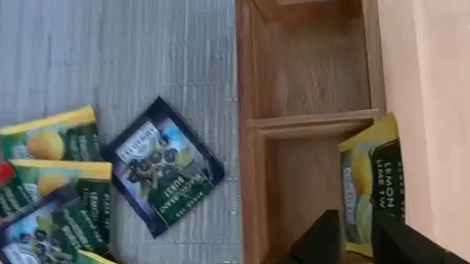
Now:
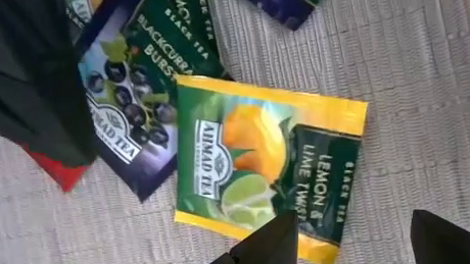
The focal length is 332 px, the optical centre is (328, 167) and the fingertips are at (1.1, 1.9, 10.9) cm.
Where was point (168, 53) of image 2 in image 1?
[76, 233]
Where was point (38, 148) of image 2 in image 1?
out of view
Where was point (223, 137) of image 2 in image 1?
out of view
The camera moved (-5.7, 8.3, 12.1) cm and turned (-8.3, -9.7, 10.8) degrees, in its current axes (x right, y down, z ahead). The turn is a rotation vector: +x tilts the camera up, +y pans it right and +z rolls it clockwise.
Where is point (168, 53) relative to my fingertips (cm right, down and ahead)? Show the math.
In image 1: (76, 233)
Lens distortion: small
With the camera's turn undone = (76, 233) rotated by (8.3, 9.7, -10.8) degrees = (170, 216)
Shift in y = 216 - 53 = 163 px
Pixels from centre = 216 - 167 = 49 px
Depth = (focal length * move down - pixels from centre * move ahead) / shift = (332 * 8.3 - 49 * 12.1) / 163 = (2755.6 - 592.9) / 163 = 2162.7 / 163 = 13.3 cm
Right of the camera = (x - centre x) * depth / focal length = (168 - 328) * 13.3 / 332 = -6.4 cm
Down from the camera = (y - centre y) * depth / focal length = (53 - 167) * 13.3 / 332 = -4.6 cm
From the fingertips = (right, down, depth) - fingertips = (-6.4, -4.6, 13.3) - (1.1, 1.9, 10.9) = (-7.5, -6.5, 2.4) cm
Would closing now pinch that exact spot? no
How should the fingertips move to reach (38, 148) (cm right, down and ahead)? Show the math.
In image 1: out of view, so can't triangulate
Depth ≈ 11.0 cm
Right of the camera ≈ -9.8 cm
Down from the camera ≈ -0.6 cm
From the fingertips = (right, down, depth) - fingertips = (-9.8, -0.6, 11.0) - (1.1, 1.9, 10.9) = (-10.9, -2.5, 0.1) cm
Would closing now pinch that exact spot? no
